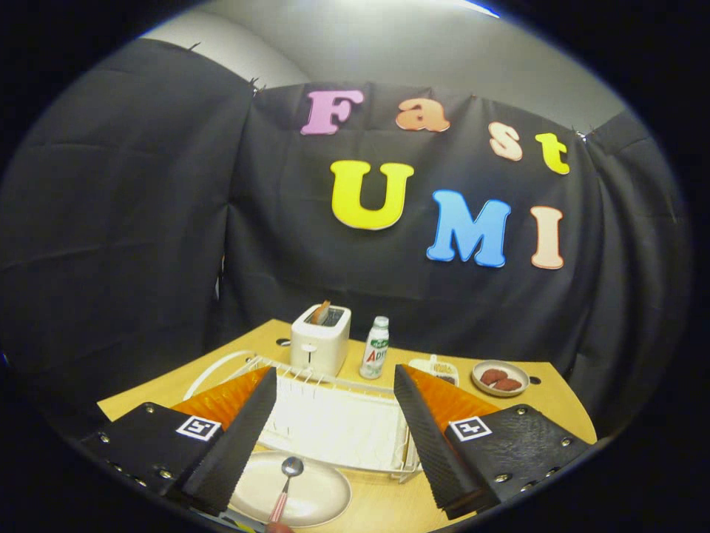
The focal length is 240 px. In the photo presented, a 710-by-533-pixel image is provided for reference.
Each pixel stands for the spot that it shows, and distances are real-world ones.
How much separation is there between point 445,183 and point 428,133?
10.66 inches

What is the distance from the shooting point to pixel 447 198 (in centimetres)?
85.9

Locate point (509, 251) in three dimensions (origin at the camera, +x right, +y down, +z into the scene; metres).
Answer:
(0.621, -0.076, 0.833)

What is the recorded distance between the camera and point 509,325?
32.67 inches

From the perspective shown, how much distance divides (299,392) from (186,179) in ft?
2.903

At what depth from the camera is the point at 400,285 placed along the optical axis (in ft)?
2.955

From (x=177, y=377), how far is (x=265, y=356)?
262 millimetres

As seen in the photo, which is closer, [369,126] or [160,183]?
[160,183]

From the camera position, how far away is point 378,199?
89.1 centimetres

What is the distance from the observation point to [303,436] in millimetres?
324

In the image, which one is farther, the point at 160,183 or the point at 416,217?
the point at 416,217

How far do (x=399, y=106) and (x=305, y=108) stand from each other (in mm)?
430

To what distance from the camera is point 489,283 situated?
85.2 centimetres

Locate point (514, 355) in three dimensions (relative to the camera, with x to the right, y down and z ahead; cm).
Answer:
(69.8, 42.8, 81.4)

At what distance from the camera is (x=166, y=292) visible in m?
0.668

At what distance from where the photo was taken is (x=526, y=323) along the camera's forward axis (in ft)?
2.646

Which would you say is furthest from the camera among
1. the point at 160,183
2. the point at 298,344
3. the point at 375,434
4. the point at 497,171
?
the point at 497,171

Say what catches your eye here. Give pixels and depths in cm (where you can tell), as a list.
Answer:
- white wire dish rack (335, 418)
- small white bottle (374, 348): 54.5 cm
- small container (435, 367): 63.0 cm
- pale oval plate (305, 492)
- white toaster (320, 341): 49.7 cm
